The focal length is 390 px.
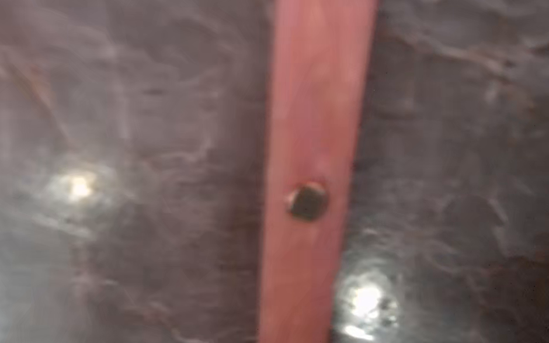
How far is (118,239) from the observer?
0.07 meters

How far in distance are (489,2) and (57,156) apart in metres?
0.07

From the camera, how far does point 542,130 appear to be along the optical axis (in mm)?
65

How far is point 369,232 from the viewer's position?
7.0 cm

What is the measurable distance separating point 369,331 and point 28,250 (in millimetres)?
67

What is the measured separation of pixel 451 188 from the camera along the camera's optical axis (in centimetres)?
6.8

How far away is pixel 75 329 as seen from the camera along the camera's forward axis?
7.4 centimetres

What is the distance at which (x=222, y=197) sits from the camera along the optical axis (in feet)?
0.22

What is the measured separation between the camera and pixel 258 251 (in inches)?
2.77

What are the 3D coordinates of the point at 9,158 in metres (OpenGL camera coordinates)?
(-0.043, 0.002, -0.062)

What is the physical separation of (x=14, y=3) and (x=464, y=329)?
9.3 centimetres

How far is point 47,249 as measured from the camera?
68 millimetres

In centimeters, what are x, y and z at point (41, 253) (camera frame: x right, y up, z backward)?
(-4.3, -1.4, -6.8)

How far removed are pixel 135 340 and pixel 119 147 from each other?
0.04 meters

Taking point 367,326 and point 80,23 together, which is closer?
point 80,23

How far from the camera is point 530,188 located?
6.8 cm

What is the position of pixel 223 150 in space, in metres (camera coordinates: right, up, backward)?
(-0.008, 0.003, -0.064)

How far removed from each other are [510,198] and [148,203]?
0.06 meters

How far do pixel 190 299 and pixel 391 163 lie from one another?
0.04 m
